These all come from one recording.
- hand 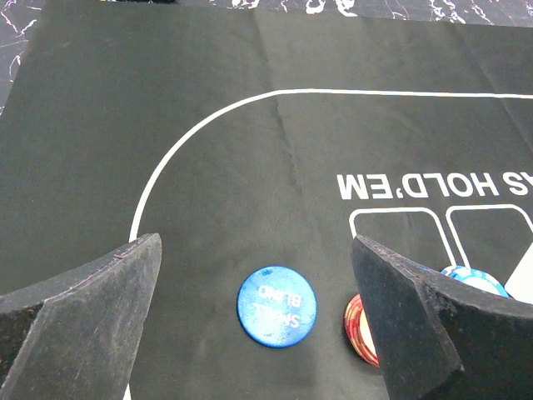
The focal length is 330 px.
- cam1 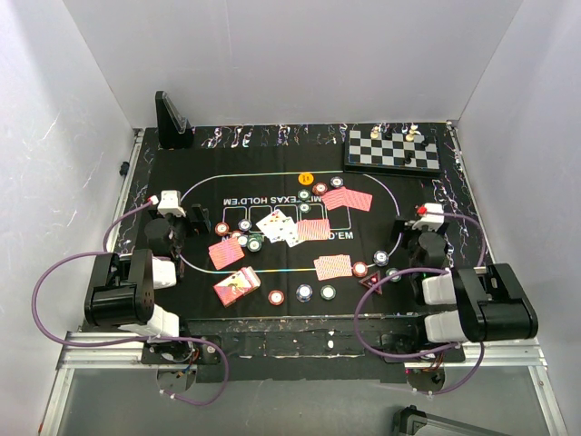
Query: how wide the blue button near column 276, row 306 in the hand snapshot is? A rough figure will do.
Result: Approximately 5 centimetres.
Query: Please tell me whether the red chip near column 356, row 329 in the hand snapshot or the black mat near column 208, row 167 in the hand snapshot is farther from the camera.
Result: The black mat.
